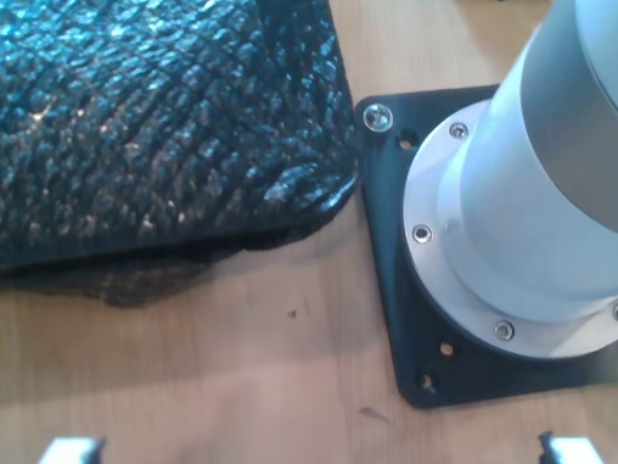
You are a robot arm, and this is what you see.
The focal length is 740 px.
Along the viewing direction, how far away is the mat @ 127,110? 0.235m.
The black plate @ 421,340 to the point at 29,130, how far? 0.176m.
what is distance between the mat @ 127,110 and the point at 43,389 0.131m.
